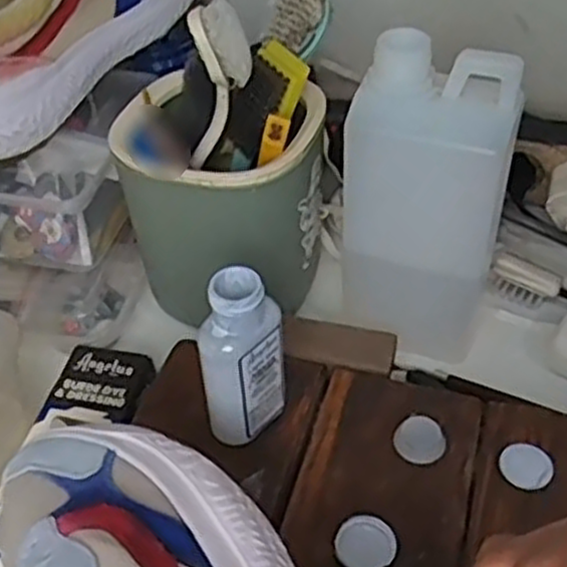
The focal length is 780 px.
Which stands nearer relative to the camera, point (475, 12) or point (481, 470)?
point (481, 470)

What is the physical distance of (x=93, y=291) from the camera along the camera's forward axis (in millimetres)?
572

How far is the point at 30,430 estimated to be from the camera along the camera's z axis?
1.515 feet

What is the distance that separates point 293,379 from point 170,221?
123mm

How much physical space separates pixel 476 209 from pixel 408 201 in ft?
0.122

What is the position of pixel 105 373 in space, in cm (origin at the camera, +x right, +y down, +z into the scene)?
(-11.1, 5.7, 48.7)

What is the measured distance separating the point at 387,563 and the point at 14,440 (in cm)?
22.7

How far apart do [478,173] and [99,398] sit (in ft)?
0.846

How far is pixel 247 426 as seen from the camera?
42.6cm

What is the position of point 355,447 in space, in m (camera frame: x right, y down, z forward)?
(0.040, 0.090, 0.433)

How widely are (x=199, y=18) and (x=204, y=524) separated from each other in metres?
0.274

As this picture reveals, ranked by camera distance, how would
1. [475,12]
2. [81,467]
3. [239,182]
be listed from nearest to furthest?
[81,467]
[239,182]
[475,12]

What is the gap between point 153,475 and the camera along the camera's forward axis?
1.028ft

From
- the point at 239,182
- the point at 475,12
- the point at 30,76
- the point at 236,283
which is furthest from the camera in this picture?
the point at 475,12

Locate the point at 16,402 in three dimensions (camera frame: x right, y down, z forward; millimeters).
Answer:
(-159, 71, 462)

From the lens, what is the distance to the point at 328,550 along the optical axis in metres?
0.388

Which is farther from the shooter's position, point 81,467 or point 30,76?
point 30,76

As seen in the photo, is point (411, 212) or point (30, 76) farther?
point (30, 76)

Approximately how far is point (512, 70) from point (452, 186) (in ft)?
0.216

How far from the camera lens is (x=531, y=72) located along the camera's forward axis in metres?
0.706

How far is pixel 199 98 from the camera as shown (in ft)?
1.667

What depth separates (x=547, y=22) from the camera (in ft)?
2.150

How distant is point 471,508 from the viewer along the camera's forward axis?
1.342 ft
